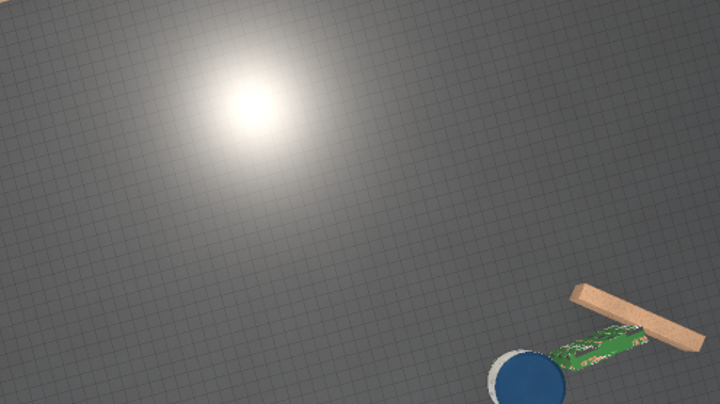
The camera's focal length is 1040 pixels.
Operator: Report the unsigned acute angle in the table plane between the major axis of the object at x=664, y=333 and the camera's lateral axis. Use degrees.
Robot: 24 deg
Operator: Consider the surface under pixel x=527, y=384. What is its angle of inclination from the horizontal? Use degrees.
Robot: 0 deg
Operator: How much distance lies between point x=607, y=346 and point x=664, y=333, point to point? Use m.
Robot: 0.107 m
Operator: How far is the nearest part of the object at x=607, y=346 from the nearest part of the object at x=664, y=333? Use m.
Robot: 0.006 m
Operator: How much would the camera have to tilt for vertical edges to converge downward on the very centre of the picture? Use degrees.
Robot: 7 deg
